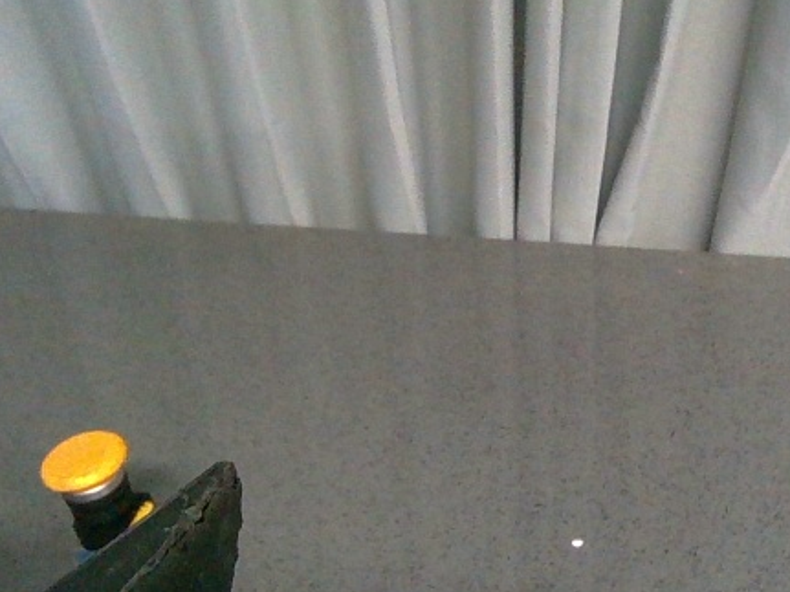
Determine whether the yellow button at (87, 460) is positioned to the right of the gripper in the frame. Answer yes or no. -> No.
How far off is the yellow button at (87, 460) from whoever took this picture (centimeters)? -> 34.0 cm.
